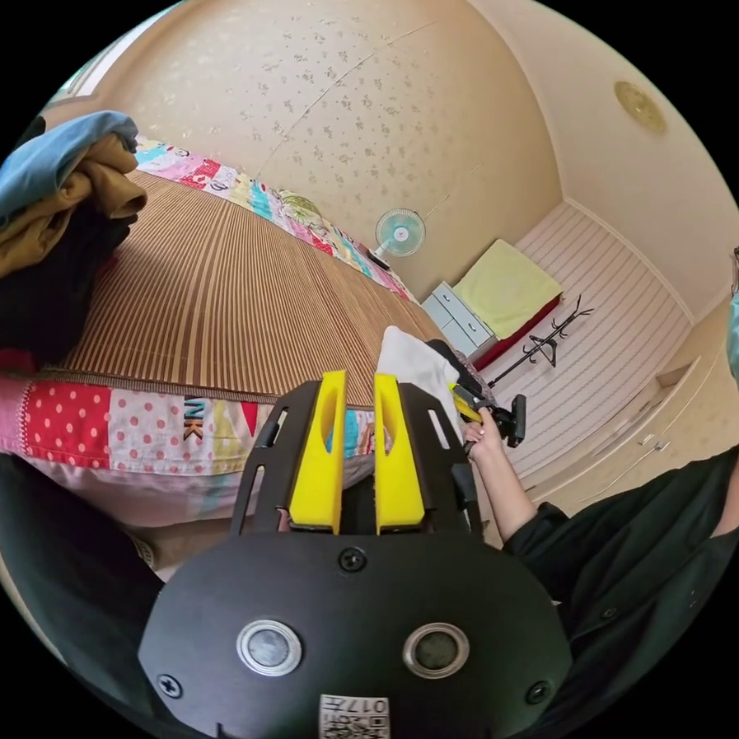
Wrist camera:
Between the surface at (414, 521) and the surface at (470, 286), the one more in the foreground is the surface at (414, 521).
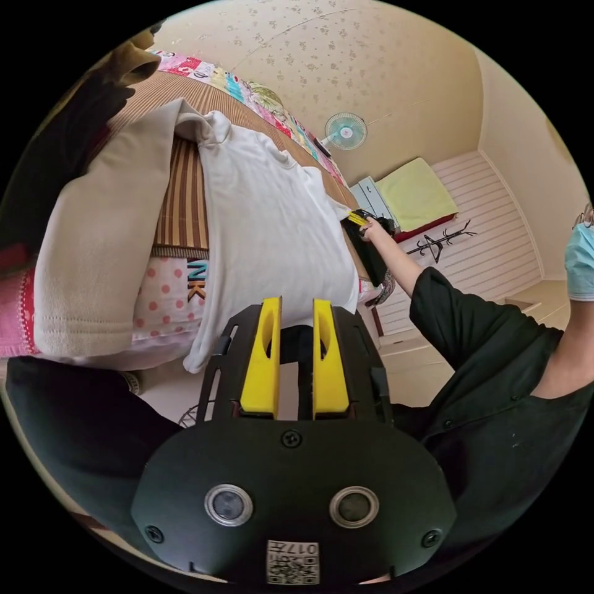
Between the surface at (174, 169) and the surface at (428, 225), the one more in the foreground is the surface at (174, 169).
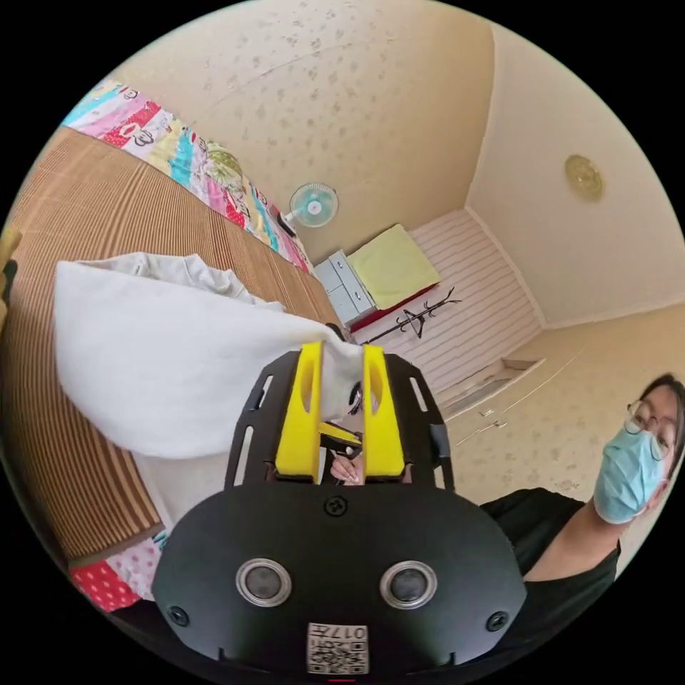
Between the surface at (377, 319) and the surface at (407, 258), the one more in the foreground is the surface at (407, 258).
